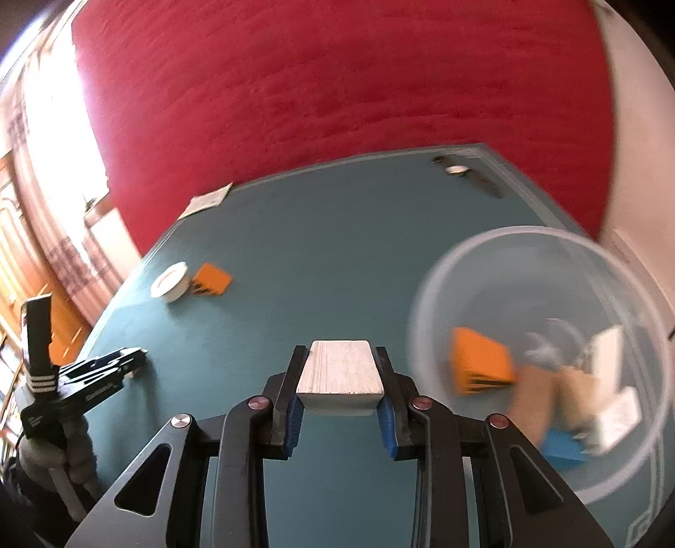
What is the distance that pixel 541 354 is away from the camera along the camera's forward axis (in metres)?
0.14

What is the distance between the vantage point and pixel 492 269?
0.20 metres

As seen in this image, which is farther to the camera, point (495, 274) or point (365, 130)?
point (365, 130)

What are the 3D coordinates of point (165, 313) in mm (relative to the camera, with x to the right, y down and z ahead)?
(-231, 38, 295)

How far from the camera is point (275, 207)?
0.43 m

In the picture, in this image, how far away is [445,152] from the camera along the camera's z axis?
45.5cm

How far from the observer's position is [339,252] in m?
0.29

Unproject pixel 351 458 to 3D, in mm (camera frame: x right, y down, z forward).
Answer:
(9, 106, 134)

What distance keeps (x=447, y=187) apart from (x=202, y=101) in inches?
24.18

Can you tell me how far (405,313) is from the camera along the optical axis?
8.10 inches

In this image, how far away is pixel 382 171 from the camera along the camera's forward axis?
0.44 meters

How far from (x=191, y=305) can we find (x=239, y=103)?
50.0 centimetres

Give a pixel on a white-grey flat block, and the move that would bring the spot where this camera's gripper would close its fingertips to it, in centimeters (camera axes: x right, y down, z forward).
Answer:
[340,371], offset (0.0, -0.2, -2.8)

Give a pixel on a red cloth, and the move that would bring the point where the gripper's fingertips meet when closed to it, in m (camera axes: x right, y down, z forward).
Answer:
[338, 92], offset (0.000, -0.455, 0.325)

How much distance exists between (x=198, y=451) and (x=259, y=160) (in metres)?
0.65

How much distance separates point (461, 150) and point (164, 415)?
0.64m

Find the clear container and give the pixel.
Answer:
(439, 295)

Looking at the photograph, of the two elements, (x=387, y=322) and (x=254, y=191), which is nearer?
(x=387, y=322)

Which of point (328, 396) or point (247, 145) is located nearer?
point (328, 396)

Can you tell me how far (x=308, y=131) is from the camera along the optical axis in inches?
20.60
